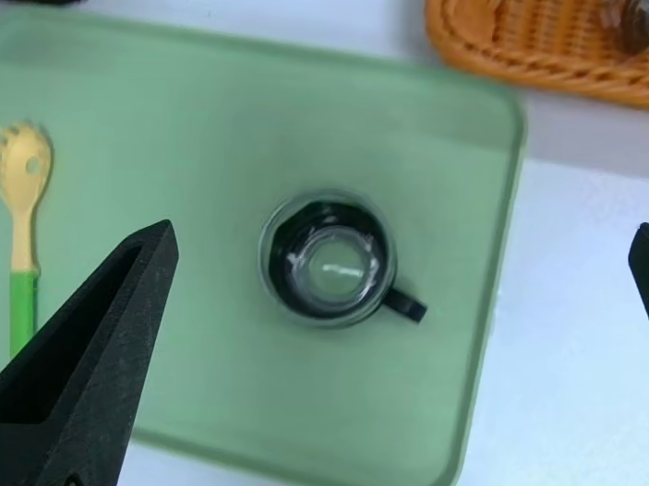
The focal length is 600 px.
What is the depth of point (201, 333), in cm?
37.6
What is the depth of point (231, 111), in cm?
39.8
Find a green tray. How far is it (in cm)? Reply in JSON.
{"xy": [202, 124], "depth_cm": 39.9}
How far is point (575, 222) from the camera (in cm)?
36.4
